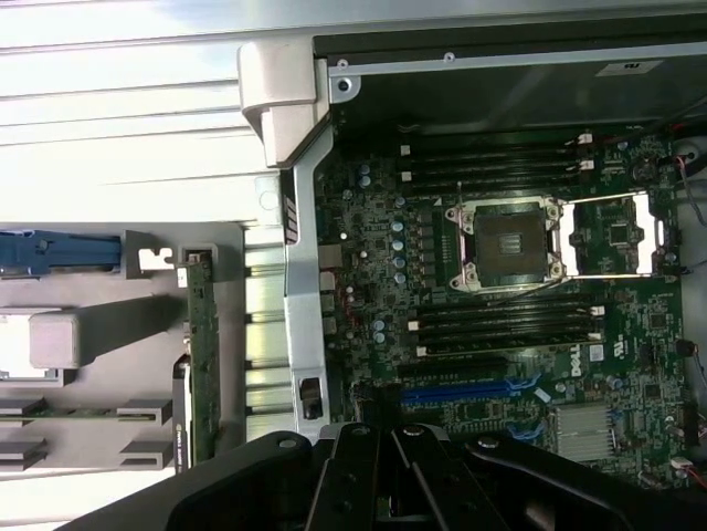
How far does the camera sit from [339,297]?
1.127 feet

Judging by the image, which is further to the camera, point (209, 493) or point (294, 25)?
point (294, 25)

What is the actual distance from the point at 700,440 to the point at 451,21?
0.410m

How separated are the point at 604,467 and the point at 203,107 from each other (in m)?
0.452

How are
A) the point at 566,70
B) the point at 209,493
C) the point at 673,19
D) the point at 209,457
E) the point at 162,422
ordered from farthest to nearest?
the point at 162,422 → the point at 209,457 → the point at 566,70 → the point at 673,19 → the point at 209,493

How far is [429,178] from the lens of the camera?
34.7 centimetres

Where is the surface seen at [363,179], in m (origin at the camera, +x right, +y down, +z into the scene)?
(0.009, -0.072, 0.344)

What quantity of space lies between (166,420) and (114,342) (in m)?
0.113

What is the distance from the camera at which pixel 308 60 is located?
19.9 centimetres

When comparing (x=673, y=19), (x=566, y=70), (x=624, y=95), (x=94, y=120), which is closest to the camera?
(x=673, y=19)

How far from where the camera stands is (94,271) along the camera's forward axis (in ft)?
1.017

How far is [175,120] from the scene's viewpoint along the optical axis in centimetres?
36.6

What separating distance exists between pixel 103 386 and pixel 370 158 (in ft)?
0.964

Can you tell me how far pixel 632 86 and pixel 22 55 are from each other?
1.538 feet

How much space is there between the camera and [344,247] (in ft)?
1.149

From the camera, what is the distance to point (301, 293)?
203mm

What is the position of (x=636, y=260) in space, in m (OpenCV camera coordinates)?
(0.211, -0.008, 0.319)

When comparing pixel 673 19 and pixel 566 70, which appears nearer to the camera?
pixel 673 19

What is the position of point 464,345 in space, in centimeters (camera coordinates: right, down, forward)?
(8.9, 5.9, 34.4)

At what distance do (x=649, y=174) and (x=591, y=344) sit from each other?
14.6cm

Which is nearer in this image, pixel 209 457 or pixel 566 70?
pixel 566 70

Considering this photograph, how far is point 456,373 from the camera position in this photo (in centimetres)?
35.4

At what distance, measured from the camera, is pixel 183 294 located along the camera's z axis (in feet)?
1.197
